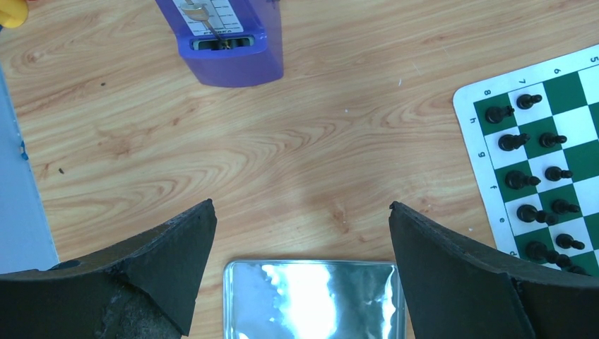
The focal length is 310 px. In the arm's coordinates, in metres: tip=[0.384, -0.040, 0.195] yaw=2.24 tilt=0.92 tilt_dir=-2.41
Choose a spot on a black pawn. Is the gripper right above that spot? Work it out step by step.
Black pawn: at (527, 100)
Where the gripper would land: (315, 192)
Error right in the picture: about 0.216 m
Error up in the picture: about 0.099 m
Picture right, in the arm's axes = (cos(yaw), sin(yaw)) = (cos(2.24), sin(2.24)) = (-0.620, 0.784)
Picture up, in the arm's axes = (-sin(yaw), cos(yaw)) = (-0.784, -0.620)
Move = error right * picture right + error up * picture up = 0.216 * (-0.620, 0.784) + 0.099 * (-0.784, -0.620) = (-0.212, 0.108) m
New position = tip + move = (0.384, -0.040) + (-0.212, 0.108) = (0.172, 0.068) m
Length of the move = sqrt((-0.212)^2 + 0.108^2) = 0.238 m
Lined up (within 0.02 m)? 0.238 >= 0.02, so no
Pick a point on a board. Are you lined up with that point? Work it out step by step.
Board: at (562, 78)
Where the gripper would land: (315, 192)
Error right in the picture: about 0.257 m
Error up in the picture: about 0.125 m
Picture right, in the arm's axes = (cos(yaw), sin(yaw)) = (cos(2.24), sin(2.24)) = (-0.620, 0.784)
Picture up, in the arm's axes = (-sin(yaw), cos(yaw)) = (-0.784, -0.620)
Move = error right * picture right + error up * picture up = 0.257 * (-0.620, 0.784) + 0.125 * (-0.784, -0.620) = (-0.257, 0.124) m
New position = tip + move = (0.384, -0.040) + (-0.257, 0.124) = (0.127, 0.084) m
Length of the move = sqrt((-0.257)^2 + 0.124^2) = 0.285 m
Lined up (within 0.02 m)? 0.285 >= 0.02, so no
